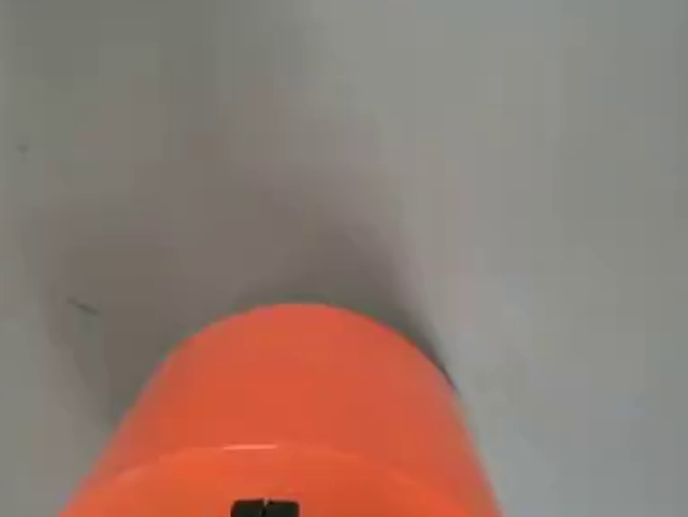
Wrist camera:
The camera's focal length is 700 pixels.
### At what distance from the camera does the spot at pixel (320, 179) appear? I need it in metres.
Approximately 0.342 metres.

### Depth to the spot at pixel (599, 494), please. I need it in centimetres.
Approximately 37.2 centimetres.

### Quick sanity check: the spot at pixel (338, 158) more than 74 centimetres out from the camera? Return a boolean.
False

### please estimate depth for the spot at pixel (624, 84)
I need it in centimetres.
Approximately 33.8 centimetres.

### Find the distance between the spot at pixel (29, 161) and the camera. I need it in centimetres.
Approximately 33.5 centimetres.

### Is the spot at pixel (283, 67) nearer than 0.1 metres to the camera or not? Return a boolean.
False

